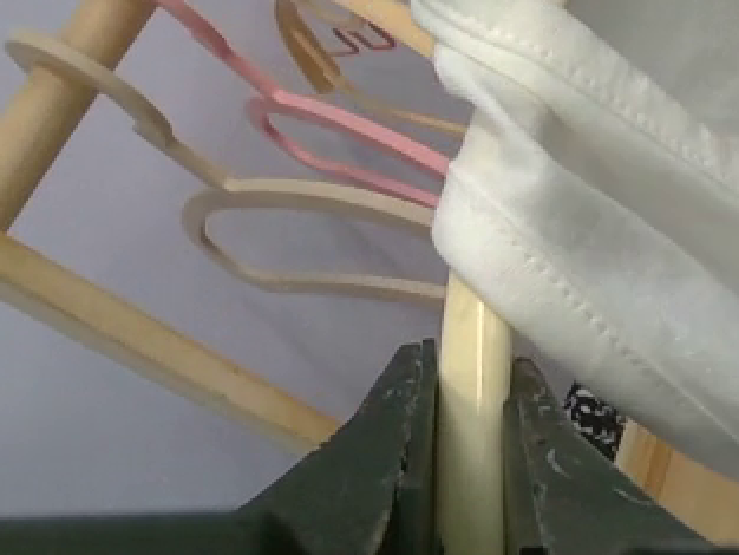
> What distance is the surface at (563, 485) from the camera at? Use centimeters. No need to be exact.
9
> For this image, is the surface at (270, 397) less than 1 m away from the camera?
Yes.
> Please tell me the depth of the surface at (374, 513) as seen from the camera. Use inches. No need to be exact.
3
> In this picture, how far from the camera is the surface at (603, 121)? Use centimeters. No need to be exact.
14
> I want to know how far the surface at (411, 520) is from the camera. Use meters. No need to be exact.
0.08
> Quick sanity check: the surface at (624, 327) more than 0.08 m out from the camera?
Yes.
